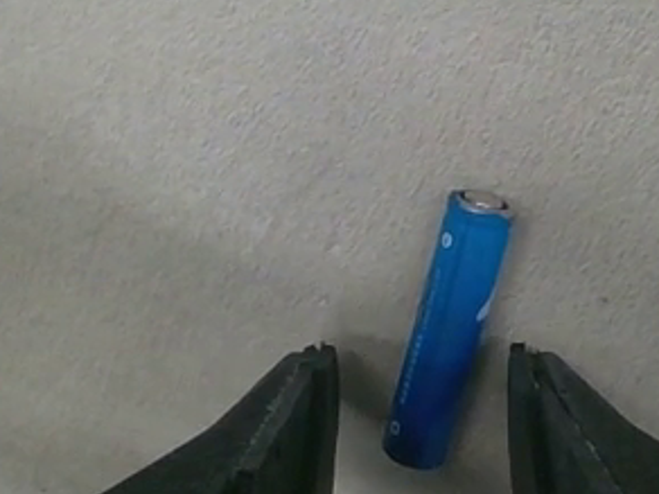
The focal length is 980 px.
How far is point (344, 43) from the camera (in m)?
0.146
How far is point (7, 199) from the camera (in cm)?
15.7
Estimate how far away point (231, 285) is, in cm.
15.6
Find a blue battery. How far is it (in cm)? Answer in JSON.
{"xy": [475, 235], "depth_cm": 14.2}
